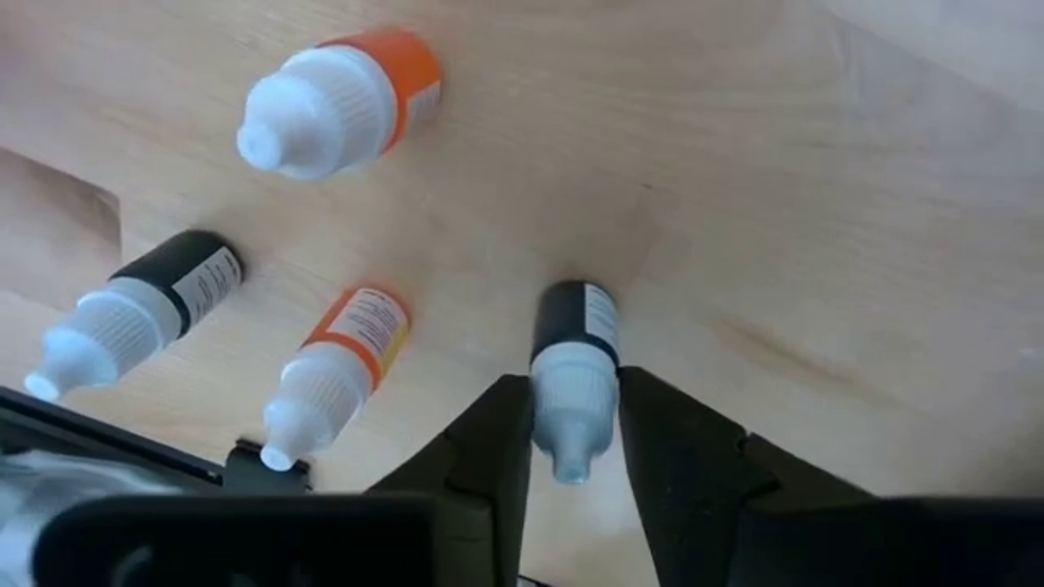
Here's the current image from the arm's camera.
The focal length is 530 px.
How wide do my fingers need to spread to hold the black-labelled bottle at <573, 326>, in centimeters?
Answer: 1.5 cm.
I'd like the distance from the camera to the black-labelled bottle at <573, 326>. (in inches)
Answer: 4.2 in.
